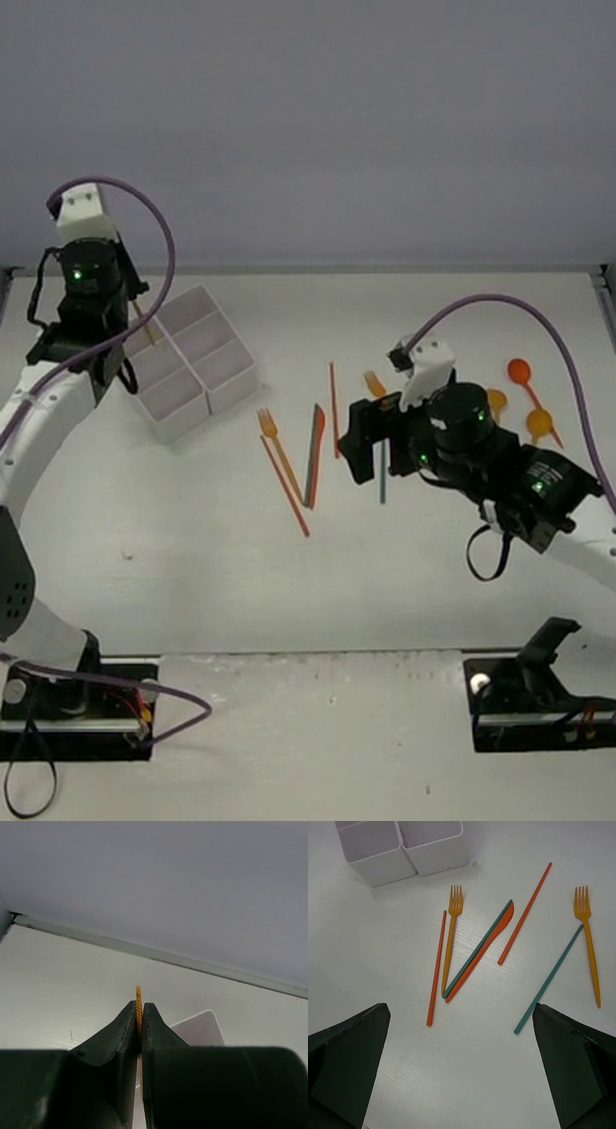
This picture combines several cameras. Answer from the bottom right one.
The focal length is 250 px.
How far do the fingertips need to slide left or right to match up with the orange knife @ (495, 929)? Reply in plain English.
For the orange knife @ (495, 929): 0.055 metres to the right.

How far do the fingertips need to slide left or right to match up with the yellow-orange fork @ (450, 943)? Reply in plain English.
For the yellow-orange fork @ (450, 943): 0.014 metres to the left.

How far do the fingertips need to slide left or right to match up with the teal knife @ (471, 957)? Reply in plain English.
For the teal knife @ (471, 957): 0.017 metres to the right.

